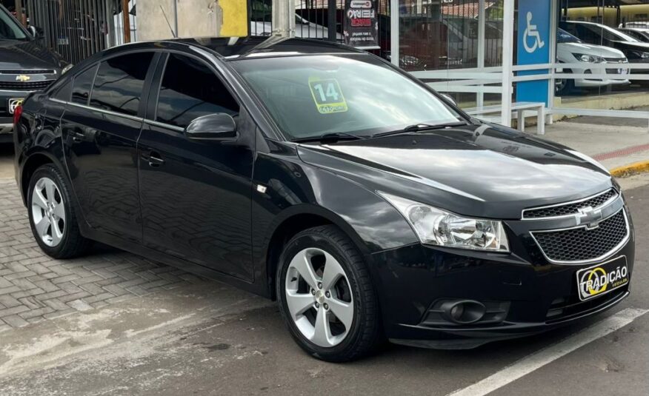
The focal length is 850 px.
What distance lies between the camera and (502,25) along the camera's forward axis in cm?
1231

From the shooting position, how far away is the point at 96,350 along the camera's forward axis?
4.73 meters

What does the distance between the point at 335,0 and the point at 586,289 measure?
777 centimetres

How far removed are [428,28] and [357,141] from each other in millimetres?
7612

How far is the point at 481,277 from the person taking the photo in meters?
3.90

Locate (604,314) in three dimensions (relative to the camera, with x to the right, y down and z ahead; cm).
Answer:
(160, 67, 484)

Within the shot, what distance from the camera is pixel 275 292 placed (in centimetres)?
471

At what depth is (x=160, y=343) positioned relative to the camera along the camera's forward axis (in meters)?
4.80

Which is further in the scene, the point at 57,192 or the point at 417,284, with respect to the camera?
the point at 57,192

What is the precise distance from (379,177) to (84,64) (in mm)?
3064

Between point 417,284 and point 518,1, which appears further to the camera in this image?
point 518,1

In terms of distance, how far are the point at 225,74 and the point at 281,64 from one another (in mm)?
399

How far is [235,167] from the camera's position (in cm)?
477

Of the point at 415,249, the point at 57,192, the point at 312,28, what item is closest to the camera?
the point at 415,249

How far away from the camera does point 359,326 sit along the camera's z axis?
4.13m

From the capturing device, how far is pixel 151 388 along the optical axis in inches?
164

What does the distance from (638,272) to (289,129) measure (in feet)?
8.81

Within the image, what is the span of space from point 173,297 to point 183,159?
107 centimetres

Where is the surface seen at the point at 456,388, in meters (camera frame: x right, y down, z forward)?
(0.63, 0.90, 4.01)

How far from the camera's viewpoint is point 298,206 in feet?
14.3

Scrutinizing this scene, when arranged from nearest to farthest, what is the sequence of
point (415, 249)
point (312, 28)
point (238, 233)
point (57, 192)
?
point (415, 249)
point (238, 233)
point (57, 192)
point (312, 28)

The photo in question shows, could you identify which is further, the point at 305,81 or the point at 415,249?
the point at 305,81

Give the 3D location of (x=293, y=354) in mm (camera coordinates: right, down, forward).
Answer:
(-165, 838, 4547)
